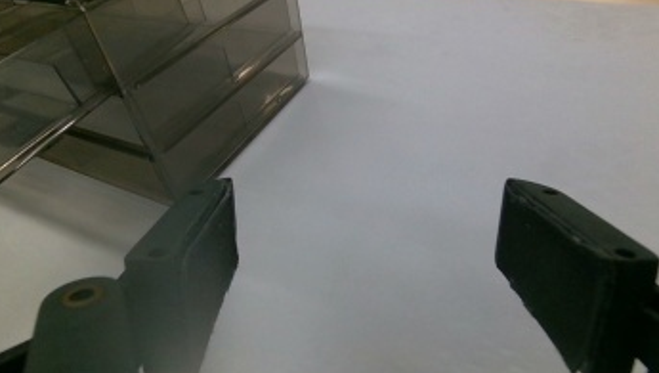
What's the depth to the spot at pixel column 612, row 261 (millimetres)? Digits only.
66

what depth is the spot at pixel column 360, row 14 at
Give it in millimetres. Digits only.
359

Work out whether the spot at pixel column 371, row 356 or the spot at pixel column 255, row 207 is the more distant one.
spot at pixel column 255, row 207

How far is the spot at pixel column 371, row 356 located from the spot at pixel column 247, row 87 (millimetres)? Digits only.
152

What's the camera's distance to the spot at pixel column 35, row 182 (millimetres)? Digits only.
242

